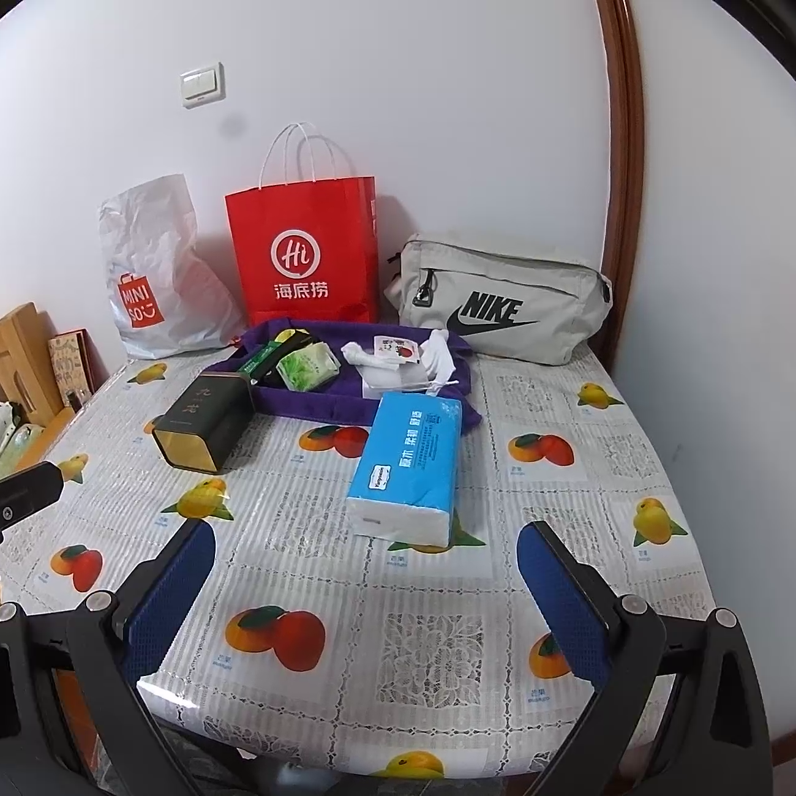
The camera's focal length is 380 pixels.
closer one (the grey Nike bag, the blue tissue pack)	The blue tissue pack.
the purple cloth located at (336, 401) depth from viewpoint	0.455 meters.
